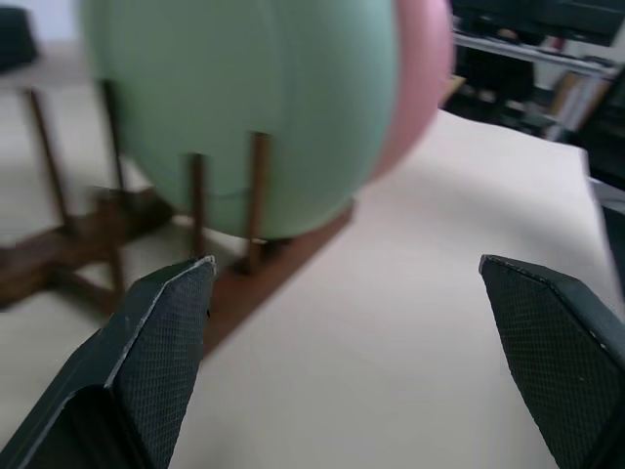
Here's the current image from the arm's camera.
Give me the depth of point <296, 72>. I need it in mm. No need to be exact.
159 millimeters

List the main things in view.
Green plate, pink plate, brown rack, white table, gripper fingers, background desk

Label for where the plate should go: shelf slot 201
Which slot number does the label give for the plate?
The label gives slot 201 for the plate.

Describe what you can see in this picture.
A pale green plate and a pink one stand upright in a brown rack on a white table, with your two dark gripper fingers in the foreground and a cluttered desk area behind.

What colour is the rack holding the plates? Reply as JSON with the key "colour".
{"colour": "brown"}

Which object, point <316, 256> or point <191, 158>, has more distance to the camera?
Point <316, 256>

